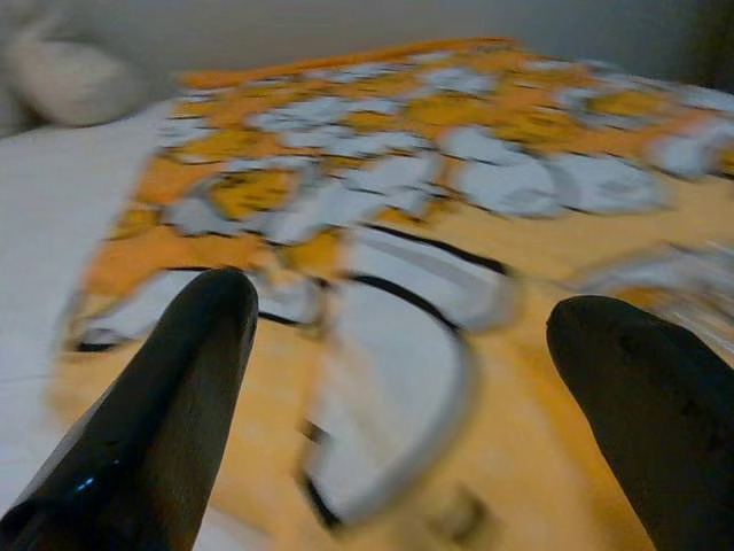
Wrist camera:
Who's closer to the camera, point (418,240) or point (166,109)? Point (418,240)
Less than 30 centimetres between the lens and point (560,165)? Nope
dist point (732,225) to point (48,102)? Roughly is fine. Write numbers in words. One hundred five centimetres
